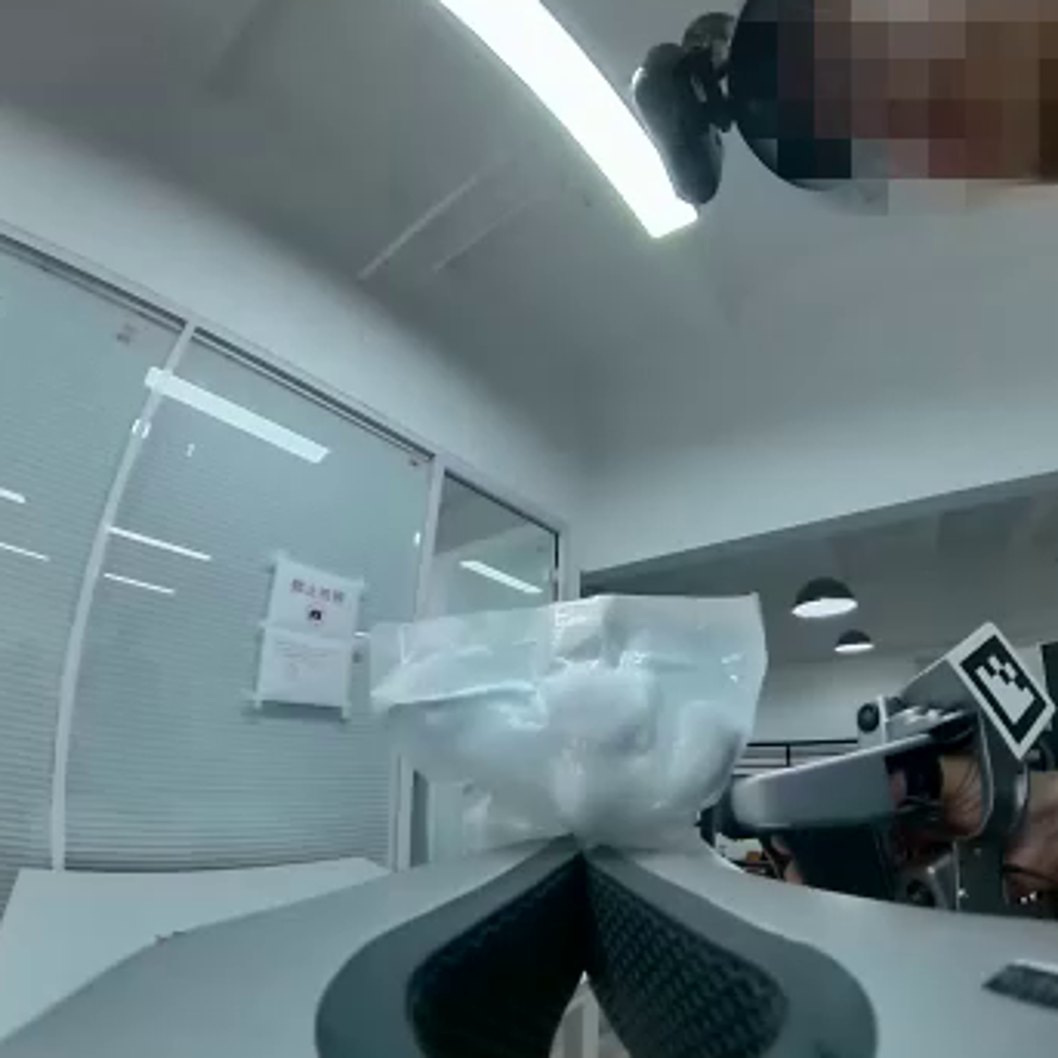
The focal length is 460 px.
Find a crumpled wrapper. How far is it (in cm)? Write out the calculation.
Position in the image: (578, 710)
Opposite edges: (380, 723), (754, 723)
Size in the image = 754 - 380 = 374 px
Physical size ≈ 9.4 cm
Distance = focal length * physical size / size in the image = 460 * 9.4 / 374 = 11.6 cm
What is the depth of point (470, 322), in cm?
226.4
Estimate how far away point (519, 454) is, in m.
2.44
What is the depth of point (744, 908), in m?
0.07
